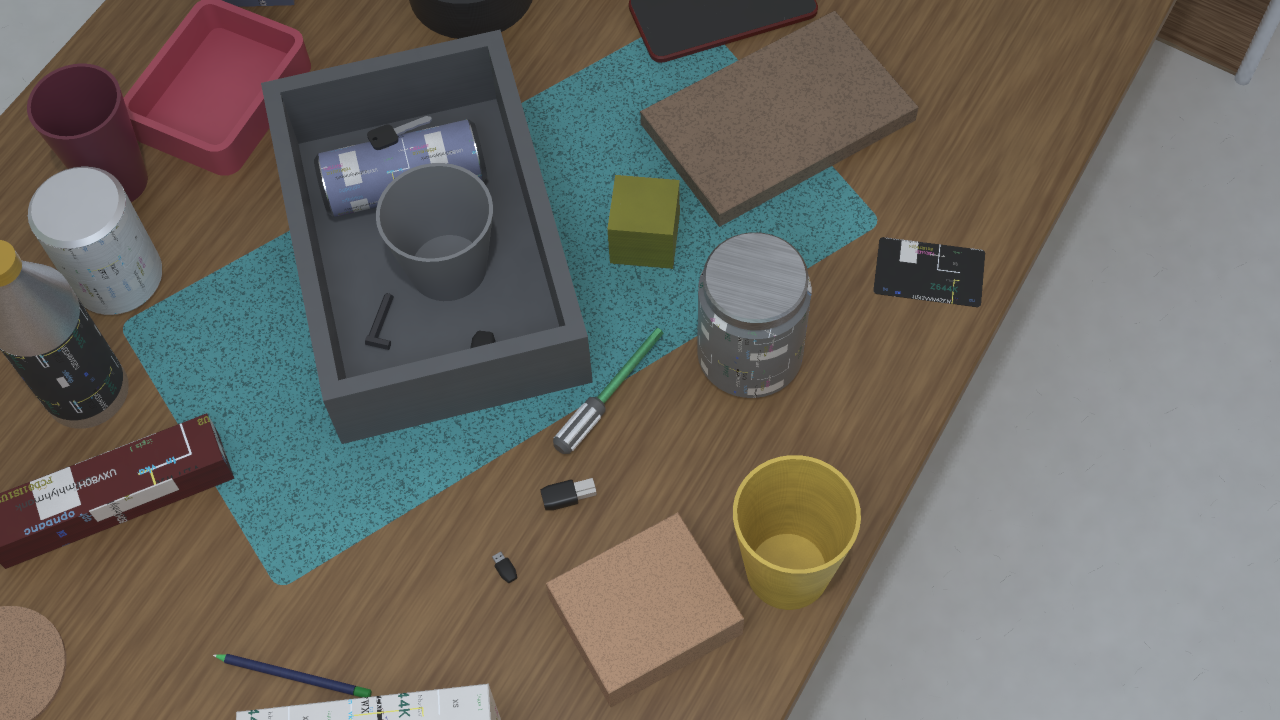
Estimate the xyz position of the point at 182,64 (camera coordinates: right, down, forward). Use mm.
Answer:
(-399, -258, 1452)

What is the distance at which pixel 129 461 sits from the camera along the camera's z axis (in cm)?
124.1

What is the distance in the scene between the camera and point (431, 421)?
1290 millimetres

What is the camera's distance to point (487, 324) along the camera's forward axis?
52.26 inches

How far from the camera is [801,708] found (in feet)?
6.197

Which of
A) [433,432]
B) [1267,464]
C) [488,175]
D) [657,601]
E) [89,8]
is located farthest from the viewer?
[89,8]

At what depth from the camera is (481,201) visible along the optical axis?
1303 mm

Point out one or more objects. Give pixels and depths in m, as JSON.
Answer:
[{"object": "hex key", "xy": [379, 323], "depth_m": 1.322}, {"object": "box", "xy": [777, 117], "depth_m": 1.394}]

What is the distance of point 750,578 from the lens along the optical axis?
119.2cm

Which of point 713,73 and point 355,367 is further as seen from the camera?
point 713,73

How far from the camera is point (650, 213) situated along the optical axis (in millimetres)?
1315

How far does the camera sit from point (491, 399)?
1285 millimetres

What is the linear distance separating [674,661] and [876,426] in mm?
251

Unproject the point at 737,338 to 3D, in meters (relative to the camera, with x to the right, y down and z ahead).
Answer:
(0.071, -0.016, 1.208)

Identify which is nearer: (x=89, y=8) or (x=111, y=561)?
(x=111, y=561)

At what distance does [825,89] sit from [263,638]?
64.0 centimetres

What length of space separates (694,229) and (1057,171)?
1.009 ft

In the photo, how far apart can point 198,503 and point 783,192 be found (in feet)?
1.743
